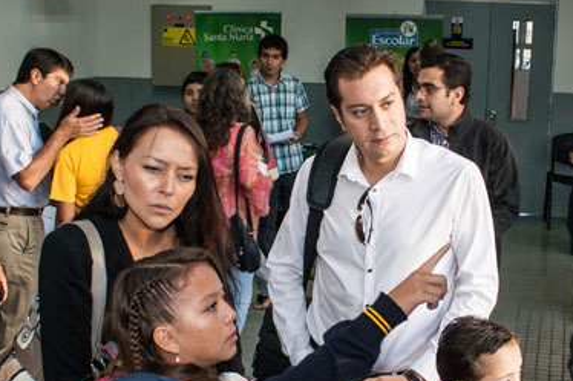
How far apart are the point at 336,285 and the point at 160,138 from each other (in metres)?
0.69

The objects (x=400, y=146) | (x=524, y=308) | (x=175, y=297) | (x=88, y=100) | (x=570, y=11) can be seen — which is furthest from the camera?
(x=570, y=11)

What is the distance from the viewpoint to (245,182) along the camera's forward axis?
548 centimetres

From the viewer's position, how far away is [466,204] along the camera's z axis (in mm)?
2709

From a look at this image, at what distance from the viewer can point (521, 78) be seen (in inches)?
447

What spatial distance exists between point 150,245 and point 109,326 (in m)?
0.39

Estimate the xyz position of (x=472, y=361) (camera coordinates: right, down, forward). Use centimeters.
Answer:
(46, 42, 226)

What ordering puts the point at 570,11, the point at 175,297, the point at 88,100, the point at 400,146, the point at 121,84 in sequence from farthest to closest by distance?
1. the point at 121,84
2. the point at 570,11
3. the point at 88,100
4. the point at 400,146
5. the point at 175,297

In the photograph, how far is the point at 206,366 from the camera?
2.28 metres

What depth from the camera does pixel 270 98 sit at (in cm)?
908

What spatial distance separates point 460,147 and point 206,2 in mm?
8407

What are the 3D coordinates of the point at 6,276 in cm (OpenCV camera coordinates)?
(-174, 55, 598)

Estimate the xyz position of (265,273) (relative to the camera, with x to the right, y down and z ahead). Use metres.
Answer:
(-0.14, 0.58, 6.47)

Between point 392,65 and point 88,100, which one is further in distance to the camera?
point 88,100

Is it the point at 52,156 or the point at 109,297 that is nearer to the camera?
the point at 109,297

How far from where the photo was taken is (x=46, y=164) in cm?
583

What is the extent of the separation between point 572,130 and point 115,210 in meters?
9.46

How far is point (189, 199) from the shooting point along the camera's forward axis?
9.10ft

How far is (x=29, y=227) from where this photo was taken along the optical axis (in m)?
6.03

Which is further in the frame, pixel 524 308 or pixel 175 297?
pixel 524 308

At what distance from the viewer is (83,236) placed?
8.31 feet

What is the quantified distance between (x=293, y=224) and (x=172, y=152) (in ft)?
1.78

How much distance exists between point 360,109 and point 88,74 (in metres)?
11.5
